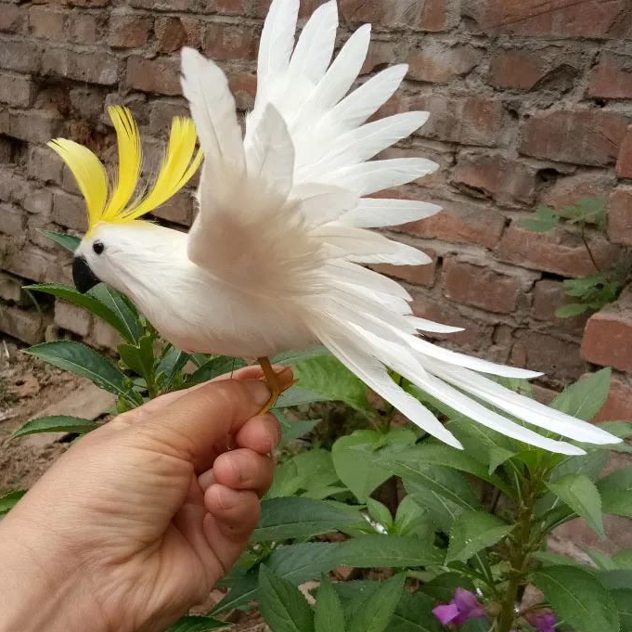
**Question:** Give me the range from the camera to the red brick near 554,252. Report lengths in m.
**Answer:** 1.534 metres

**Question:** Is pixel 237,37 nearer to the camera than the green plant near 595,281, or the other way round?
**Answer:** the green plant near 595,281

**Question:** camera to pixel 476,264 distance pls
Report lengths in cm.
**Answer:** 162.2 centimetres

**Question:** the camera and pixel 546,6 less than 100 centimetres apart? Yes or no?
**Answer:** no

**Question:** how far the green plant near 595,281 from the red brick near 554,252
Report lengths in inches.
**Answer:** 3.4 inches

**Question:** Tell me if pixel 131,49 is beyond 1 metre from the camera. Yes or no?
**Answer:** yes

